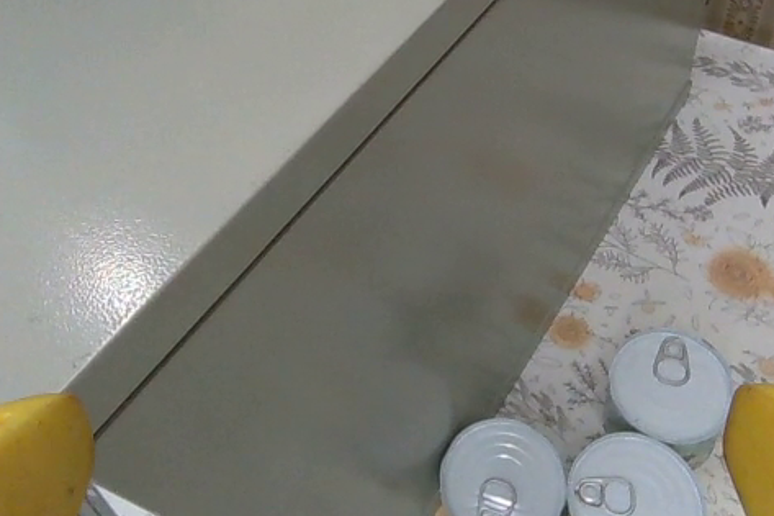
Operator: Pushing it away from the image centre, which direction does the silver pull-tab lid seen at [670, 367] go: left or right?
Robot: Right.
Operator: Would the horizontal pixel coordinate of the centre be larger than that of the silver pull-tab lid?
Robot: No.
